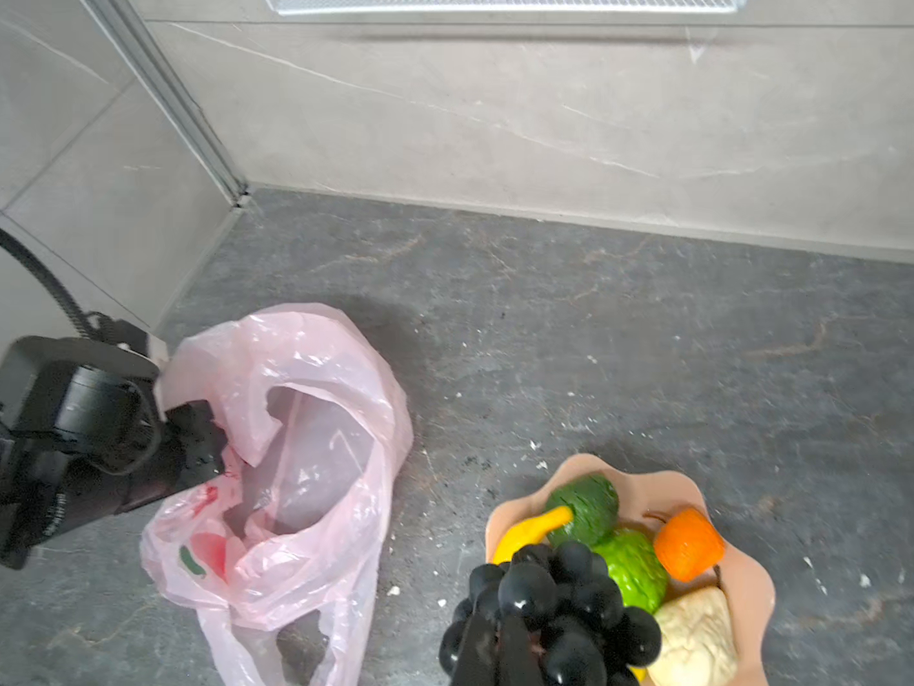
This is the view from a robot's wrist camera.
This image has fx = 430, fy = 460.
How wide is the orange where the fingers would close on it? 5.2 cm
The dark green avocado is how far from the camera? 37.7 cm
